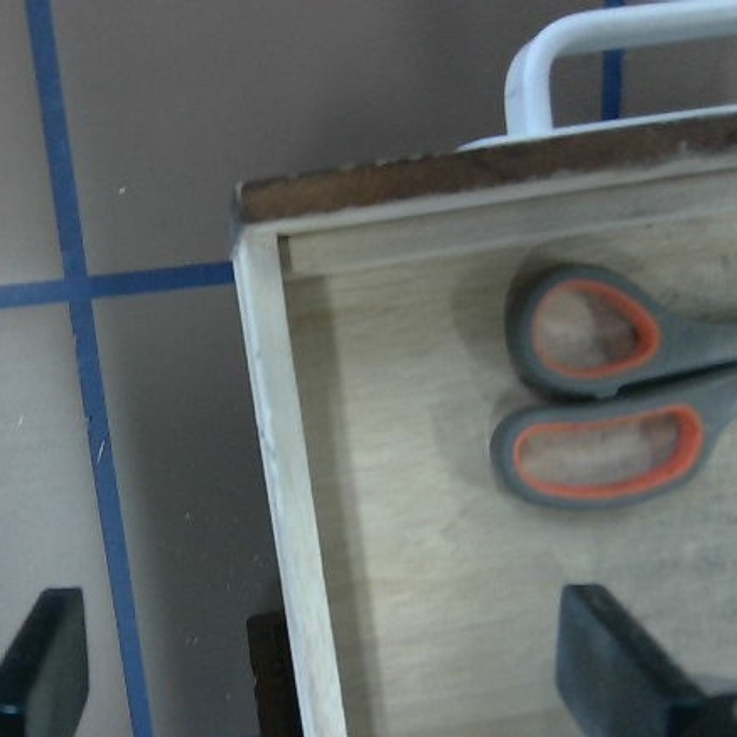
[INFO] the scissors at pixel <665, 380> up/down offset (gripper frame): up by 2.6 cm
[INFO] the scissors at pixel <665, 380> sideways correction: right by 11.5 cm
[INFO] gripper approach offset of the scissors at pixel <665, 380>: 10.5 cm
